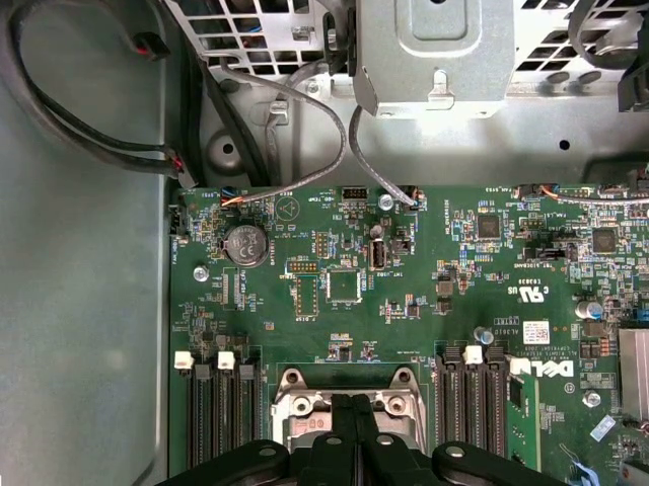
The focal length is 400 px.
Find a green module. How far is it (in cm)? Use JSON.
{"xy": [472, 308], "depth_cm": 20.1}
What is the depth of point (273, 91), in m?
0.229
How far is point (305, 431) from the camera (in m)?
0.192
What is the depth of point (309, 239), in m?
0.205
